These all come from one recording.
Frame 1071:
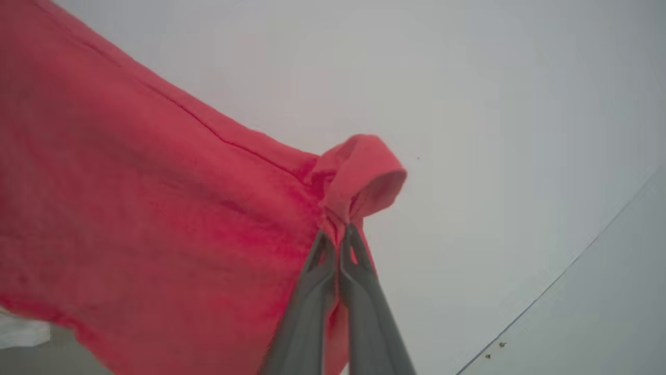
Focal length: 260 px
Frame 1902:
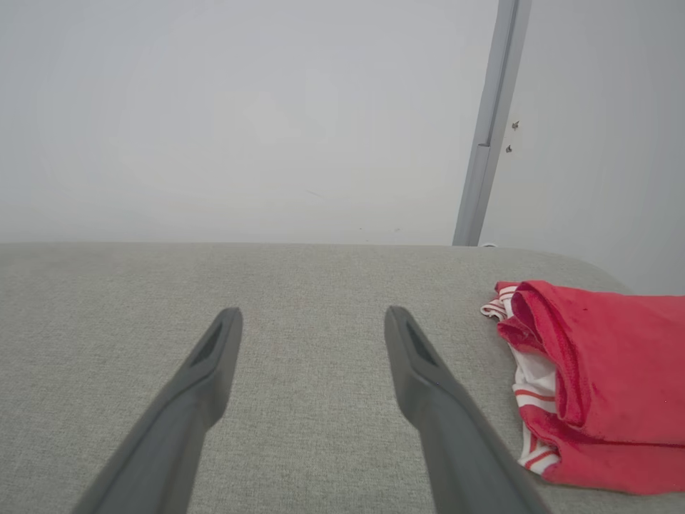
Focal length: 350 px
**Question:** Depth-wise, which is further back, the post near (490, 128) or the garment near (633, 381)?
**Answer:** The post.

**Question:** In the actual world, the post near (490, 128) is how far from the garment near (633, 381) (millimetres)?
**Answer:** 511 mm.

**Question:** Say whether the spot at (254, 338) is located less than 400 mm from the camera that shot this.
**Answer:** Yes.

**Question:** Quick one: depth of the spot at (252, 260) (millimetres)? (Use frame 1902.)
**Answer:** 408 mm.

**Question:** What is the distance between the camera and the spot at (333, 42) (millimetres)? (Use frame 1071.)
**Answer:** 330 mm.

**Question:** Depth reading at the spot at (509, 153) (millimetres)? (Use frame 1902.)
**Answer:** 661 mm.

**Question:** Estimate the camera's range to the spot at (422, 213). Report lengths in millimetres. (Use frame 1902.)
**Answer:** 651 mm.

